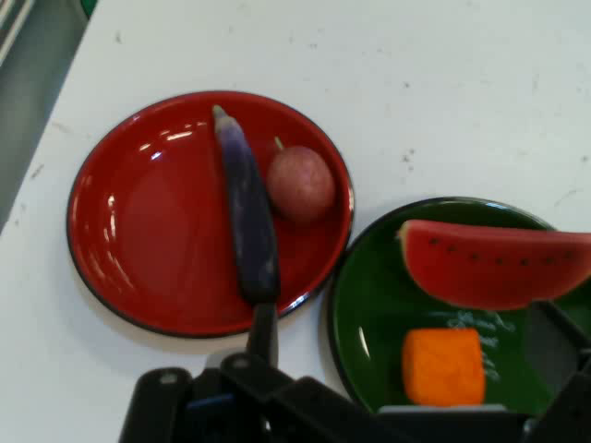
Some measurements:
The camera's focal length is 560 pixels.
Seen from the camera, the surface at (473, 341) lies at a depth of 403 millimeters.
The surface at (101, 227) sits 488 millimeters from the camera.
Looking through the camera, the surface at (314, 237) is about 490 millimeters away.
